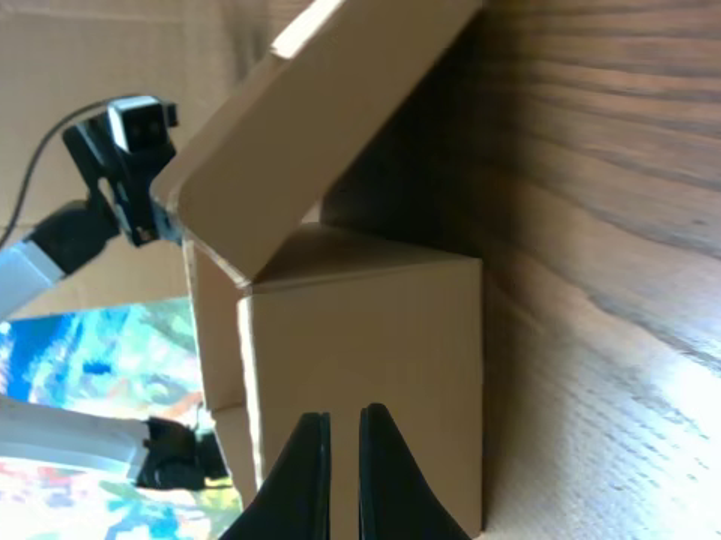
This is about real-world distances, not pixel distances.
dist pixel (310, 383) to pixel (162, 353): 1.157 metres
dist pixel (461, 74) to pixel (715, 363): 0.135 metres
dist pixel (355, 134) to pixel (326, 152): 0.012 metres
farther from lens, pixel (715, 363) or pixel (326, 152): Pixel (326, 152)
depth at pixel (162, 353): 1.211 metres
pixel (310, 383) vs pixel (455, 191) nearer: Pixel (310, 383)
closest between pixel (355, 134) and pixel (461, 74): Pixel (355, 134)
